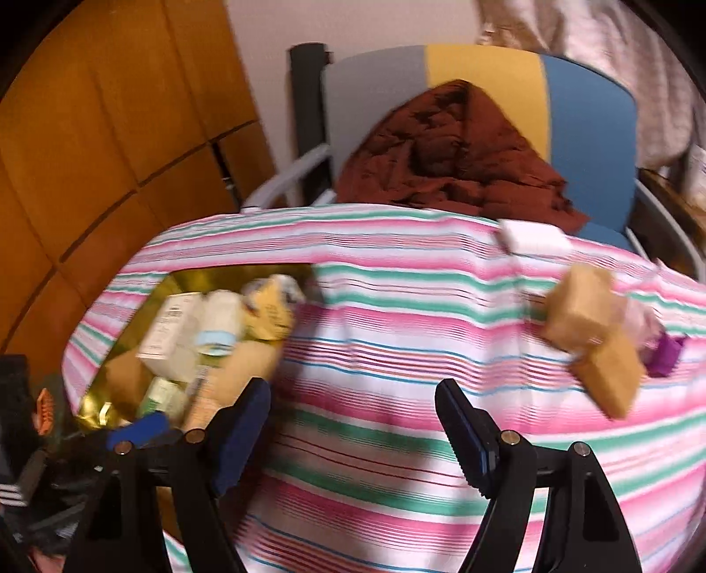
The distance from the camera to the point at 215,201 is 994 millimeters.
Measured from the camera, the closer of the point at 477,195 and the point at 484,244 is the point at 484,244.
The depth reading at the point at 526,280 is 257 millimeters.
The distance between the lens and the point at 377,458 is 180 millimeters.
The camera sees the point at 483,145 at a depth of 551 millimeters.
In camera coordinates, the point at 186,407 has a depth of 217 millimeters.
